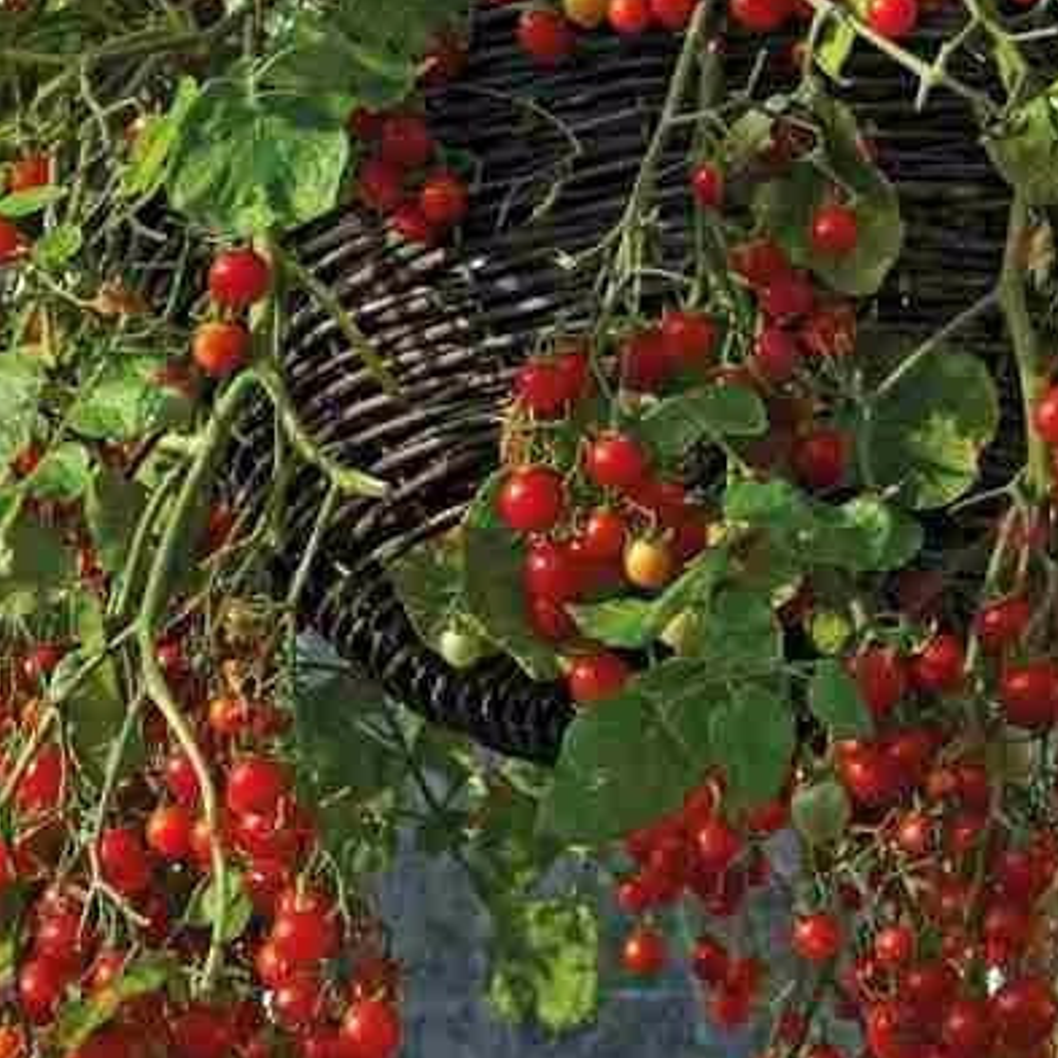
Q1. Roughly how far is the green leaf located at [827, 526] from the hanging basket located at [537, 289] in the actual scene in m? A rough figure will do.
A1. 0.2

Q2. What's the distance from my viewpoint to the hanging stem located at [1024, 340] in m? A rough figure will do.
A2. 1.5

